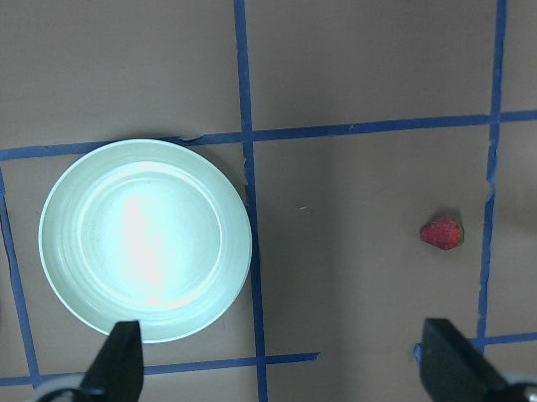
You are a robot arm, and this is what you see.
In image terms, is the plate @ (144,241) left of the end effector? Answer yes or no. Yes.
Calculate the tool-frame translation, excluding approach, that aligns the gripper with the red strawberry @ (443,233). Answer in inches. 6.7 in to the right, 1.3 in down.
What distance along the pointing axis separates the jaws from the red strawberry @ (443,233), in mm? 290 mm.
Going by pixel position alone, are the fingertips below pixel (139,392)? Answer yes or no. No.
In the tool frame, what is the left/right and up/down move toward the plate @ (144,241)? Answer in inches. 4.6 in to the left, 1.7 in down.
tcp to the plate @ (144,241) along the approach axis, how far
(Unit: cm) 28.8 cm.
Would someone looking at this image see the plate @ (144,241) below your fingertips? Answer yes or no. No.
